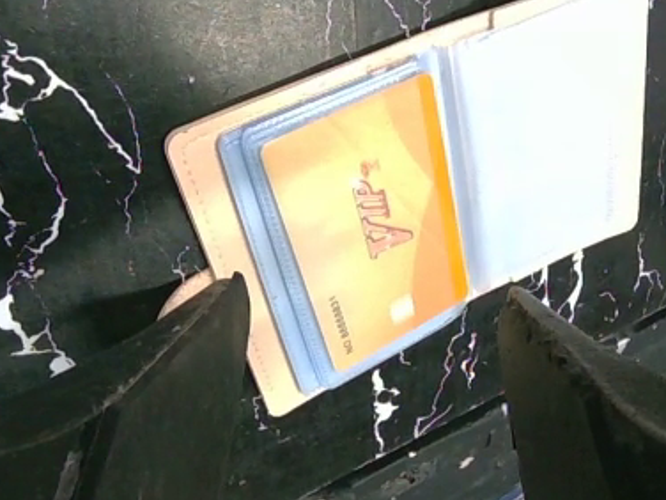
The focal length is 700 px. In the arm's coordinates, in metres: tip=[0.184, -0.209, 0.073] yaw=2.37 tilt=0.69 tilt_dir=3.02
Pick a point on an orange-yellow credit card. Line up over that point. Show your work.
Orange-yellow credit card: at (358, 176)
Going straight down, the gripper lands at: (269, 204)
Offset right in the image ≈ 0.027 m
Offset up in the image ≈ 0.002 m
Image right, in the arm's axes = (cos(yaw), sin(yaw)) = (cos(2.37), sin(2.37)) = (-0.717, 0.697)
Image up, in the arm's axes = (-sin(yaw), cos(yaw)) = (-0.697, -0.717)
Move = offset right * image right + offset up * image up = 0.027 * (-0.717, 0.697) + 0.002 * (-0.697, -0.717) = (-0.021, 0.017) m
Target = tip + move = (0.184, -0.209) + (-0.021, 0.017) = (0.163, -0.192) m
Length of the move = sqrt((-0.021)^2 + 0.017^2) = 0.027 m
Lined up to begin with (within 0.02 m)? 0.027 >= 0.02, so no
